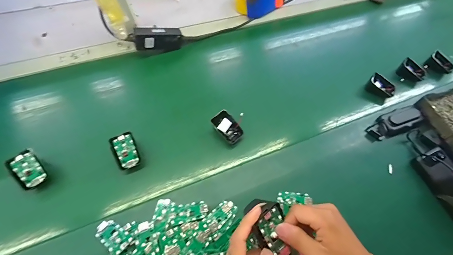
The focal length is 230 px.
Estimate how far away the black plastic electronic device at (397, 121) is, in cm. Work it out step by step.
Opposite edges: (367, 133), (420, 112)
True size ≈ 13.3 cm
Apparent size = √((420 − 367)² + (133 − 112)²) = 57 px
Distance = focal length × true size / apparent size = 230 × 13.3 / 57 = 53.7 cm
